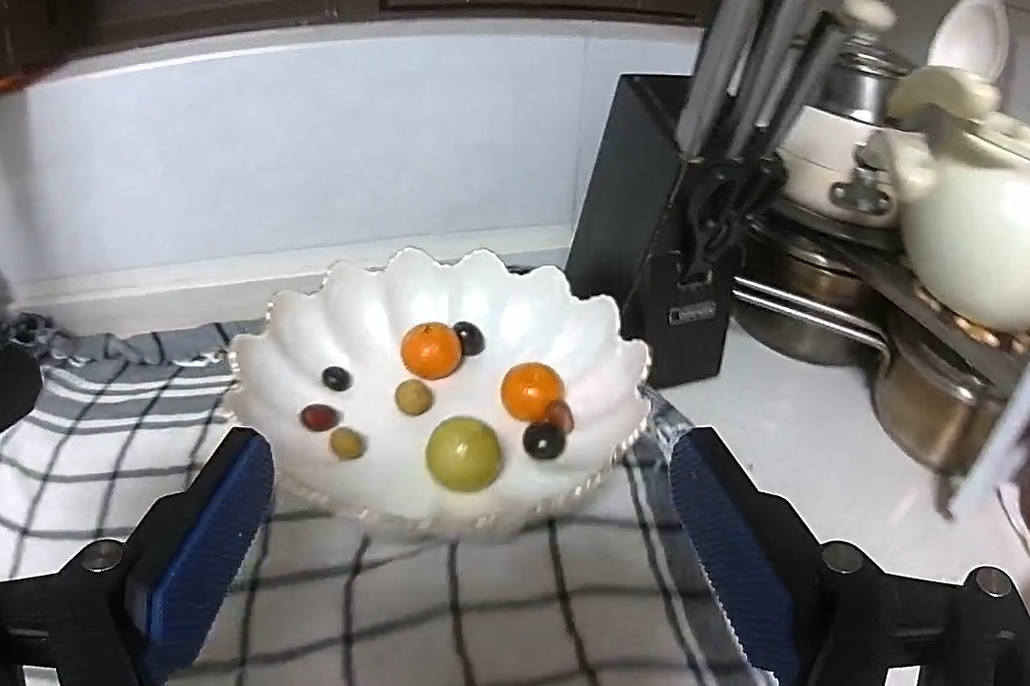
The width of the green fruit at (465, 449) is 0.046 metres.
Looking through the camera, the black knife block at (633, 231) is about 0.425 metres away.
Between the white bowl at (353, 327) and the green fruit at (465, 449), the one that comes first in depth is the green fruit.
